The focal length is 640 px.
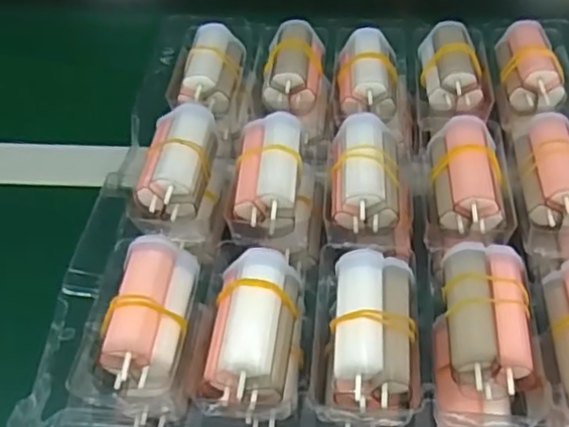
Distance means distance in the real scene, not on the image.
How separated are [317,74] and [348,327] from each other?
0.207 m

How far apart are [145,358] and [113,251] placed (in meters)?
0.066

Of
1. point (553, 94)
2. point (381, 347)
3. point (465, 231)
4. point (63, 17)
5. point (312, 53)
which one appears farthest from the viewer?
point (63, 17)

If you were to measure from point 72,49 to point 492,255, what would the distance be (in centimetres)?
154.2

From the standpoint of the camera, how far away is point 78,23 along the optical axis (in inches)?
63.96

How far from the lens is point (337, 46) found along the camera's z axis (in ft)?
1.425

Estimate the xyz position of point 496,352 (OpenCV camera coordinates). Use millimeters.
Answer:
(89, 58, 265)

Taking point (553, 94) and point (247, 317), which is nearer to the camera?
point (247, 317)

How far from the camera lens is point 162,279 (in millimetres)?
302

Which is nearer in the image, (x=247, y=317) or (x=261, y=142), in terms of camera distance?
(x=247, y=317)

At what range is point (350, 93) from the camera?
1.304 feet

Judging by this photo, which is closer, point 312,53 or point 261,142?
point 261,142

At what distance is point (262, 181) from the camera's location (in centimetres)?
33.6

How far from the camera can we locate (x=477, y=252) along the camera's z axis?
29.8 cm

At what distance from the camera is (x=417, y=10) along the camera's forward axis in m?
1.698

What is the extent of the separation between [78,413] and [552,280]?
22.1cm

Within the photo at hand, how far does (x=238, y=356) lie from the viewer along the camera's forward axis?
269 mm

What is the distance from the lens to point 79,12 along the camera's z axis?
162.3 cm

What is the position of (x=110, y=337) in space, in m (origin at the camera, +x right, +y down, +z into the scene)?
(-0.075, 0.053, 0.279)

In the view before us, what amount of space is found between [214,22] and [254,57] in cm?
3.9

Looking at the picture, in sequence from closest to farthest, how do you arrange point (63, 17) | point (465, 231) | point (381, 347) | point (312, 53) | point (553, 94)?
point (381, 347), point (465, 231), point (553, 94), point (312, 53), point (63, 17)

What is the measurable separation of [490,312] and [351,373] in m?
0.067

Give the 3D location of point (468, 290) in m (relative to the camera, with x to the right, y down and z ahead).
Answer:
(0.083, 0.035, 0.287)
